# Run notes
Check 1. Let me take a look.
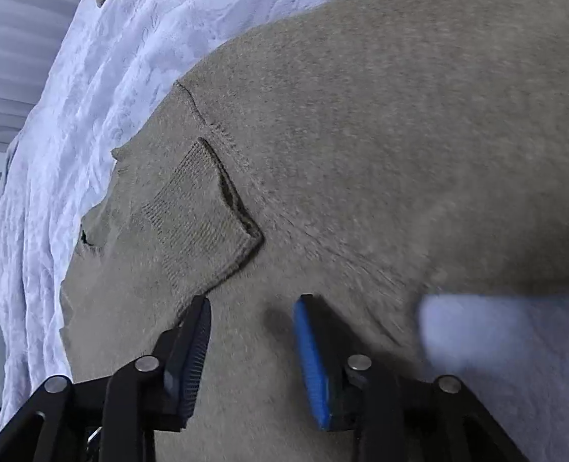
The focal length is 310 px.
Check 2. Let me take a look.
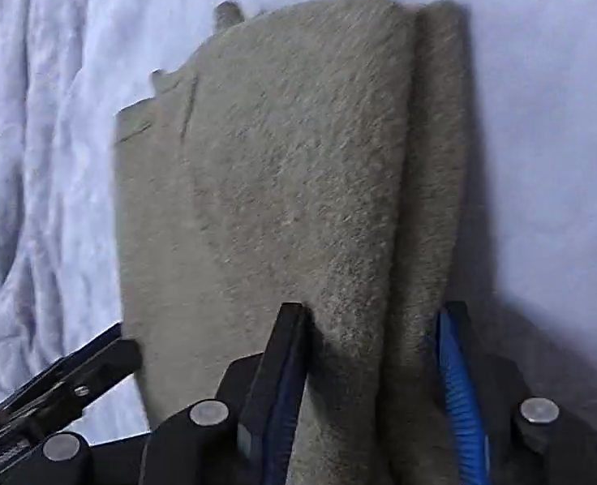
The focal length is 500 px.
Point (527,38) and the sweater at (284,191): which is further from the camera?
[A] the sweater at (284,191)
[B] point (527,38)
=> A
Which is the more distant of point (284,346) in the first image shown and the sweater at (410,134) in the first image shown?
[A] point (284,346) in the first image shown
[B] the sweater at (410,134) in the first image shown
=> A
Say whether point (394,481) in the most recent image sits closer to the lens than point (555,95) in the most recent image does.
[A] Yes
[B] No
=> B
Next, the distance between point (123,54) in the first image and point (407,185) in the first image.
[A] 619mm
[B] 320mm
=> B
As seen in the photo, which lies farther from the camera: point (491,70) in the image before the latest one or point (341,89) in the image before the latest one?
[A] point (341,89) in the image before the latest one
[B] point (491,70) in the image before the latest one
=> A
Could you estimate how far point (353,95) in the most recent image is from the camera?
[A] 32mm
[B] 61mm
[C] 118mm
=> C
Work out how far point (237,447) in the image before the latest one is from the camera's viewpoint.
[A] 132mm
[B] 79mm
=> A
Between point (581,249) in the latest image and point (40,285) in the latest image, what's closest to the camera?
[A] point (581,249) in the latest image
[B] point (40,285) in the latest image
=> A
